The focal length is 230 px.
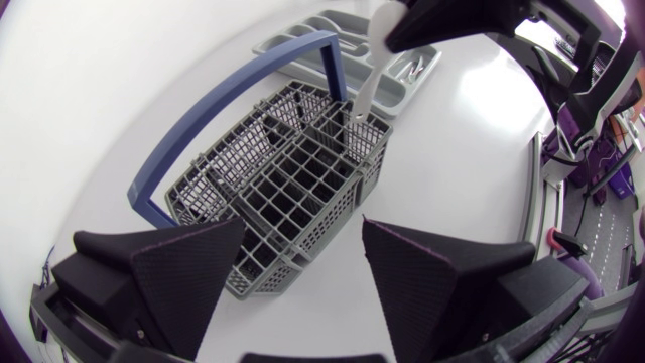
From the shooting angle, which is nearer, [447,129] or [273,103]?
[273,103]

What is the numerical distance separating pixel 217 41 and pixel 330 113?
24.17 inches

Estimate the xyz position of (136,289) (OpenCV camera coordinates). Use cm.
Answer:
(-4.0, 2.9, 3.5)

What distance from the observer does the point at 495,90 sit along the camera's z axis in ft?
1.303

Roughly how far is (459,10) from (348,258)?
0.915 feet

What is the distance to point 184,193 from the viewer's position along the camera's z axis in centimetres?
21.5

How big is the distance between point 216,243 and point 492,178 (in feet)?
1.308

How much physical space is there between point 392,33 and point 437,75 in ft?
1.421

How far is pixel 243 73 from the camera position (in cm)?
14.2

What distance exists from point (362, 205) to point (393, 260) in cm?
24.2

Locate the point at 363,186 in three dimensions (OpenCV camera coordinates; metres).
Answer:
(0.057, 0.024, 0.254)

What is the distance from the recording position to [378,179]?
32.5cm

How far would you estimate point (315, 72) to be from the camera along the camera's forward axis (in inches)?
15.61

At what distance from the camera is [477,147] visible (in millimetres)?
328

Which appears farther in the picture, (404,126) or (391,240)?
(404,126)

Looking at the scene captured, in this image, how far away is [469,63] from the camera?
17.92 inches

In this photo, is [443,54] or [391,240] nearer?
[391,240]

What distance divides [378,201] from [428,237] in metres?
0.252

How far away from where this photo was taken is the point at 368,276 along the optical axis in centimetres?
25.7

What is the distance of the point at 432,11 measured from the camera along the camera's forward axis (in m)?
0.081

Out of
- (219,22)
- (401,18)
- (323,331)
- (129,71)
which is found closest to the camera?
(401,18)

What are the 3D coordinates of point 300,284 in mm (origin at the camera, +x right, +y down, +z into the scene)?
(-15, 152, 261)

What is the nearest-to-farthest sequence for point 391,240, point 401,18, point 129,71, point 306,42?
point 391,240, point 401,18, point 306,42, point 129,71
